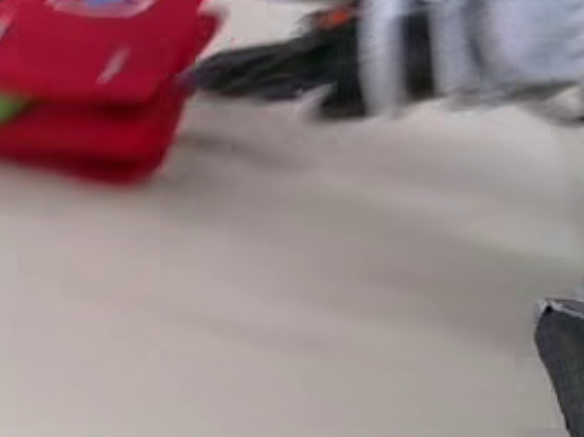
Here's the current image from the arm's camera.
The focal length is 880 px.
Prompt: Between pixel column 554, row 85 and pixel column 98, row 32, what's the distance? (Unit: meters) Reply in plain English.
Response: About 0.247 m apart.

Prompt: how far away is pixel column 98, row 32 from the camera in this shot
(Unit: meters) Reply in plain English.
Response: I'd estimate 0.501 m.

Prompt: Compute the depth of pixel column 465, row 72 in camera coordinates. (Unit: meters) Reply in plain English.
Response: Its depth is about 0.441 m.

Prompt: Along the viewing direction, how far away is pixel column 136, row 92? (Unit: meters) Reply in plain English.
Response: About 0.450 m from the camera.

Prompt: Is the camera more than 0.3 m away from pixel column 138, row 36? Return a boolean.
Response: true

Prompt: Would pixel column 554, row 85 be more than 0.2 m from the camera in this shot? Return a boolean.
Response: true

